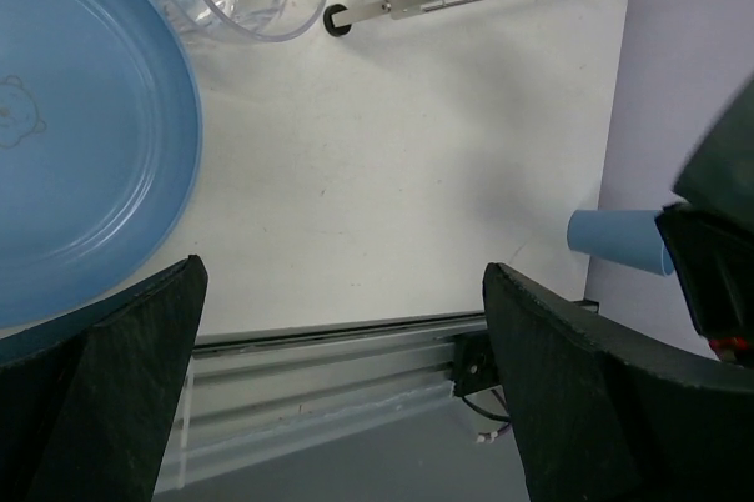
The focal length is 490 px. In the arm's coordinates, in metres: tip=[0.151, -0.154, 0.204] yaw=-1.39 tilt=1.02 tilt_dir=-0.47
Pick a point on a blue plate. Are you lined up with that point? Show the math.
Blue plate: at (83, 109)
Spot straight below the gripper: (128, 209)
Offset right in the image ≈ -0.019 m
Offset up in the image ≈ 0.056 m
Image right, in the arm's axes = (cos(yaw), sin(yaw)) = (cos(-1.39), sin(-1.39)) = (0.180, -0.984)
Image up, in the arm's axes = (-sin(yaw), cos(yaw)) = (0.984, 0.180)
Move = offset right × image right + offset up × image up = -0.019 × (0.180, -0.984) + 0.056 × (0.984, 0.180) = (0.052, 0.029) m
Target = tip + move = (0.151, -0.154) + (0.052, 0.029) = (0.203, -0.125) m
Length of the move = √(0.052² + 0.029²) = 0.060 m
Lined up (within 0.02 m)? 0.060 ≥ 0.02, so no
